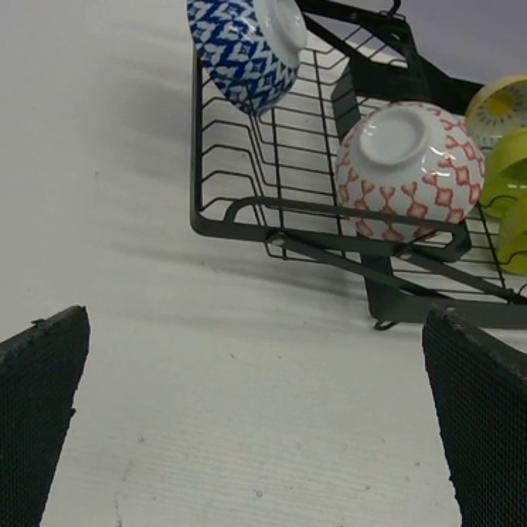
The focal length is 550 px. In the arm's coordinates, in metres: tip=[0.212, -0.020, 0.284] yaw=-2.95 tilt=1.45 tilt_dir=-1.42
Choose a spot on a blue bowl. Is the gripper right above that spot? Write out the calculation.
Blue bowl: pixel (247, 26)
Going straight down, the gripper lands at: (140, 513)
Gap right in the image ≈ 0.019 m
Gap up in the image ≈ 0.298 m
Image right, in the arm's axes = (cos(yaw), sin(yaw)) = (cos(-2.95), sin(-2.95)) = (-0.982, -0.190)
Image up, in the arm's axes = (-sin(yaw), cos(yaw)) = (0.190, -0.982)
Move = gap right · image right + gap up · image up = 0.019 · (-0.982, -0.190) + 0.298 · (0.190, -0.982) = (0.038, -0.296) m
Goal = tip + move = (0.212, -0.020) + (0.038, -0.296) = (0.250, -0.316) m
Distance to move = √(0.038² + (-0.296)²) = 0.298 m
Lined up (within 0.02 m)? 0.298 ≥ 0.02, so no
